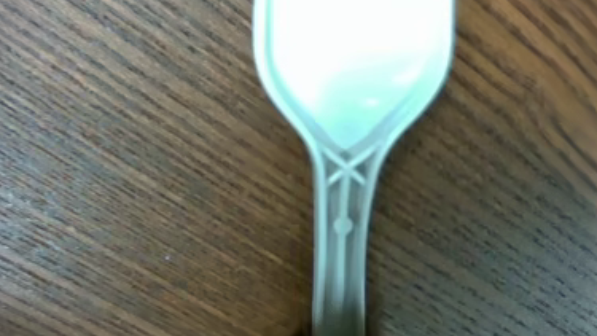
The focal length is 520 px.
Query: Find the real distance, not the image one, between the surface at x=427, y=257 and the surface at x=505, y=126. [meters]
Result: 0.028m
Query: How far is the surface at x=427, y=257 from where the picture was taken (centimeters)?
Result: 9.4cm
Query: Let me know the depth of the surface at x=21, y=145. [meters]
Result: 0.087m
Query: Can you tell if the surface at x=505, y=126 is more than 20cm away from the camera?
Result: Nope
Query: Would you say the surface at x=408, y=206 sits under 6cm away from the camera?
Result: Nope
